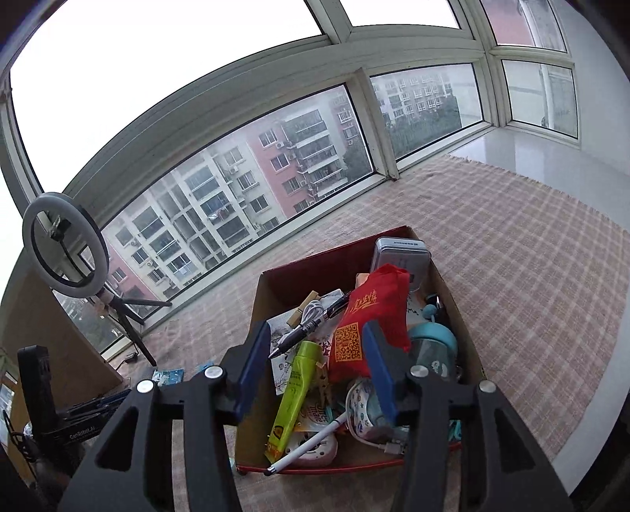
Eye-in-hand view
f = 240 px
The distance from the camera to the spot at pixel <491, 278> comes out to 312 mm.
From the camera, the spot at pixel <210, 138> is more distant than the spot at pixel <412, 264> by 161 mm.
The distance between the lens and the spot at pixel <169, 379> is 399 mm.
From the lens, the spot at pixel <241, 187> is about 557 mm away.
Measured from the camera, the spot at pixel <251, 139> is 507 mm away.
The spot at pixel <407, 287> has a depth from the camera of 216 mm.
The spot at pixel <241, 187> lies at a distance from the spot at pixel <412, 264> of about 450 mm.
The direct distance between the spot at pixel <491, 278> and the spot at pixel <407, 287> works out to 215 mm.
